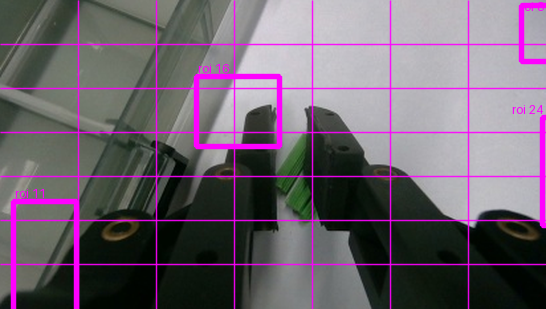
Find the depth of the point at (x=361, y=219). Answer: 7.3 centimeters.
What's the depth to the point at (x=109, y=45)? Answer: 11.0 centimeters.
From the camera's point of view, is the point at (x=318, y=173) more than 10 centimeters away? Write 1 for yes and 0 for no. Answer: 0
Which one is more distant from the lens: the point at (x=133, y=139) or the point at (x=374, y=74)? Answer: The point at (x=374, y=74).
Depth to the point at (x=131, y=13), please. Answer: 11.0 centimeters.
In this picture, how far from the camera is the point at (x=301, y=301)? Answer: 10.3 centimeters.
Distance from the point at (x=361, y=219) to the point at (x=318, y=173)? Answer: 1.8 centimeters.
